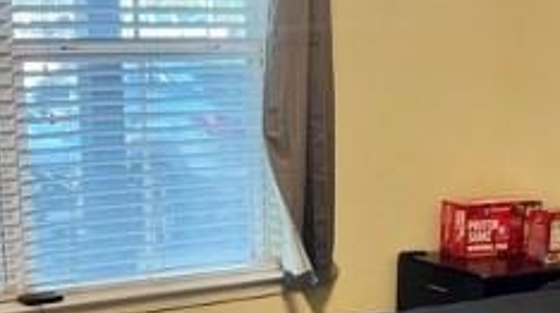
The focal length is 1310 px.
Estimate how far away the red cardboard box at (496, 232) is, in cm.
461.7
